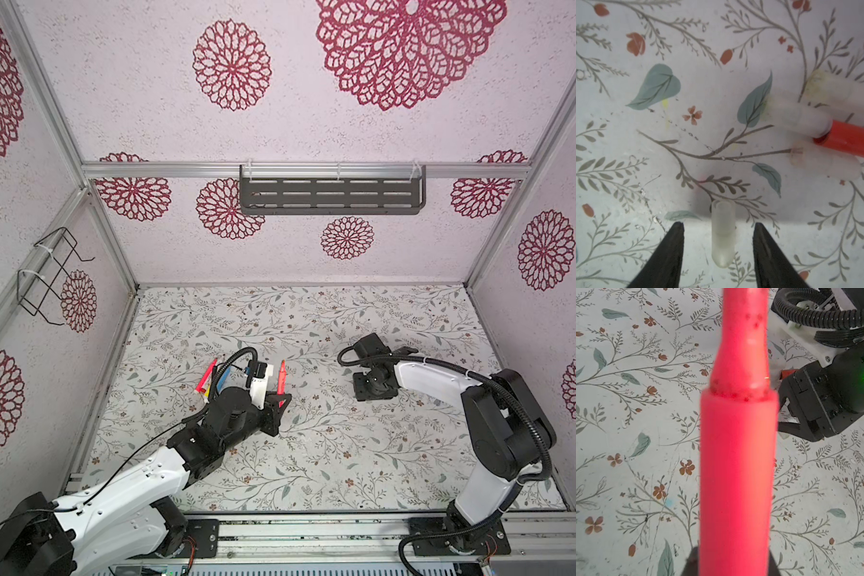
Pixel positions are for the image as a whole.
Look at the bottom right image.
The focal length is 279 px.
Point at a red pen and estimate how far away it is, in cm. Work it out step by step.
Pixel: (737, 457)
Edges: (700, 441), (775, 444)
Span in the image = √((775 - 700)² + (444 - 441)²) = 75 px
Physical span ≈ 1.5 cm
Distance from the camera = focal length × physical span / span in the image = 279 × 1.5 / 75 = 5.6 cm
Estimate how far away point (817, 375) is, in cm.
26.0
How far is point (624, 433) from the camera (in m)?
0.28
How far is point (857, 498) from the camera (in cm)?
35.5
